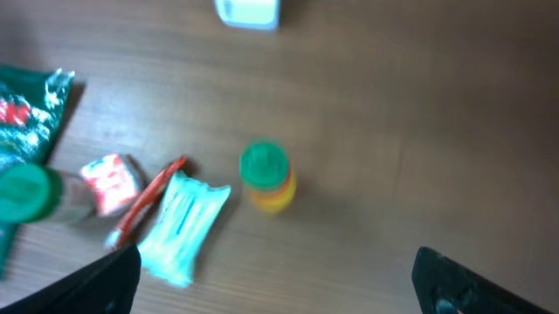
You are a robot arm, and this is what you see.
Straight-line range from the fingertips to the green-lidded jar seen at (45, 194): 32.2 cm.
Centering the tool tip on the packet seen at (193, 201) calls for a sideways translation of 10.2 cm to the left.
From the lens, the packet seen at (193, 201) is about 34.3 cm away.
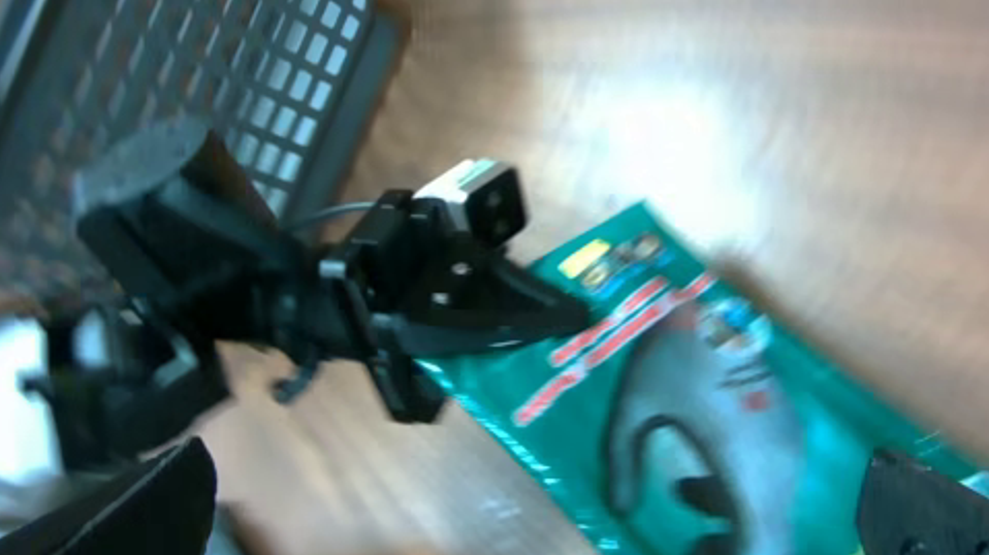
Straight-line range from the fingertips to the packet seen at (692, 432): 19.6 cm.
